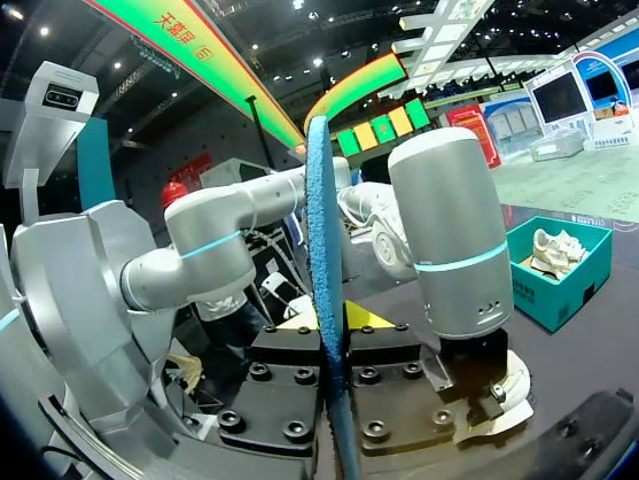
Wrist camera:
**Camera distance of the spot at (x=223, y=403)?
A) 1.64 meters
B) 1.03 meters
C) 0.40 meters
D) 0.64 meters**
A

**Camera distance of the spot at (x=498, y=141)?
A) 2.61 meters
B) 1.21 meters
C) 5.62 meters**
C

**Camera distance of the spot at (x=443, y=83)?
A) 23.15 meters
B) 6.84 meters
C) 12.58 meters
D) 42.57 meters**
B

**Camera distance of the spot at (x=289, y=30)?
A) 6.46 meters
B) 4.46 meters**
B

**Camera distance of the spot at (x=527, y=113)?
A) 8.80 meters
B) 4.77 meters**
B

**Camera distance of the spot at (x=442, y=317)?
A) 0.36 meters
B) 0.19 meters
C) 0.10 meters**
B

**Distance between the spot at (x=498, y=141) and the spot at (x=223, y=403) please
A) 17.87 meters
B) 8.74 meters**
B

